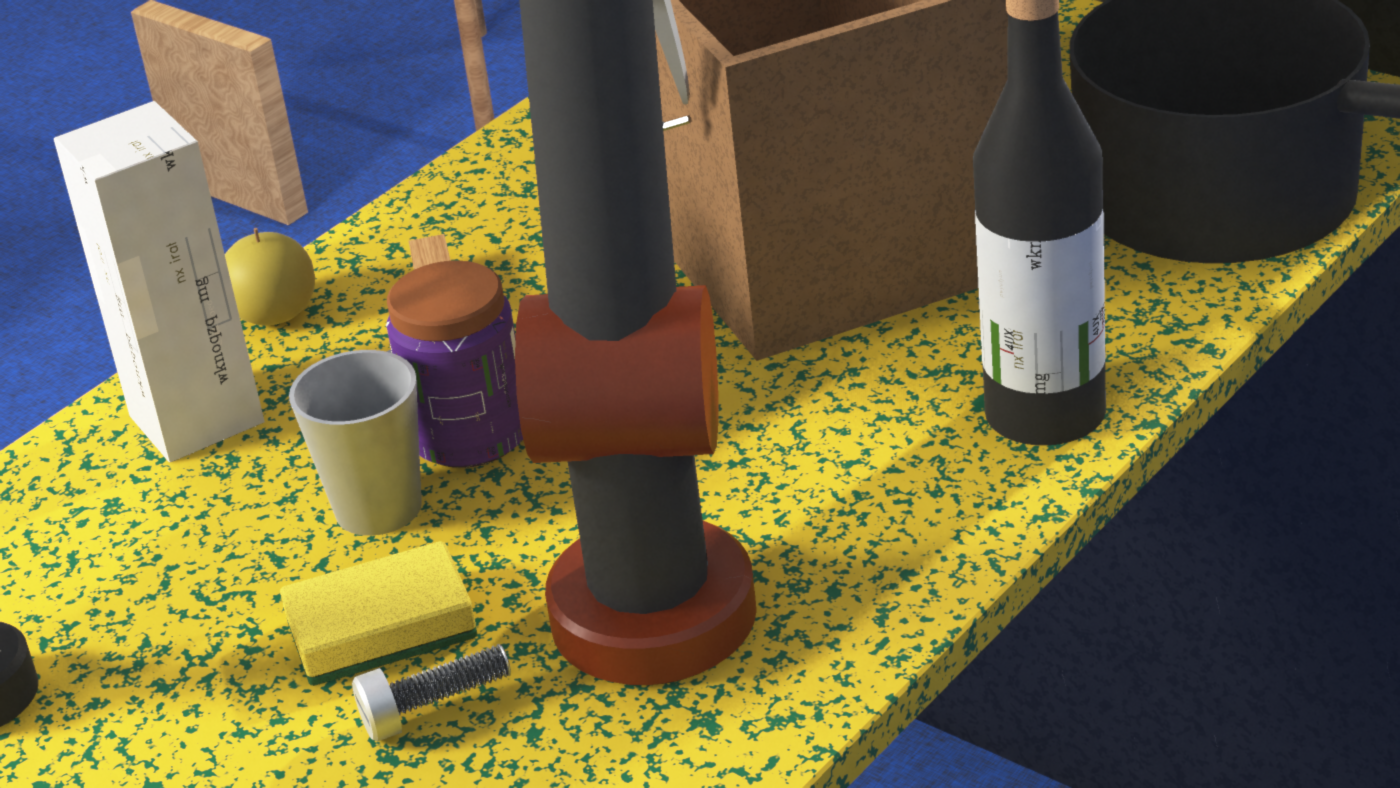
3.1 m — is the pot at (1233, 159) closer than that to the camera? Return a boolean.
true
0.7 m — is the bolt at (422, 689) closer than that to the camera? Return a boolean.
false
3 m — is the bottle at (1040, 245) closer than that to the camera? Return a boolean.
true
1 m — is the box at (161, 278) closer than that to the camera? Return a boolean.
false
